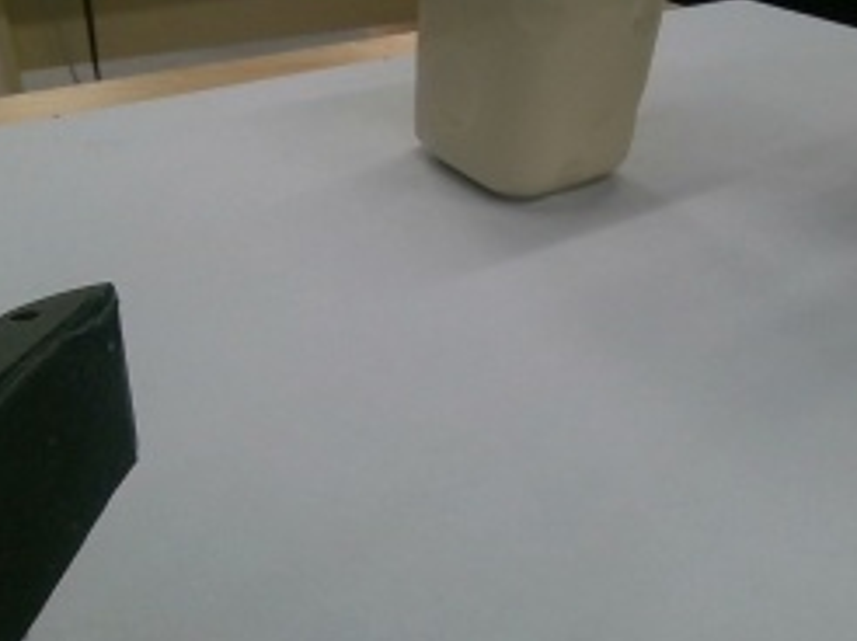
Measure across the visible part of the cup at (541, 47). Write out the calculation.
Real span ≈ 9.5 cm
Edges: (420, 39), (650, 56)
Apparent span = √((650 - 420)² + (56 - 39)²) = 231 px
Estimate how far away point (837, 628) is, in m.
0.166
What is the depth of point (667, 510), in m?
0.191
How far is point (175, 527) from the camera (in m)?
0.180
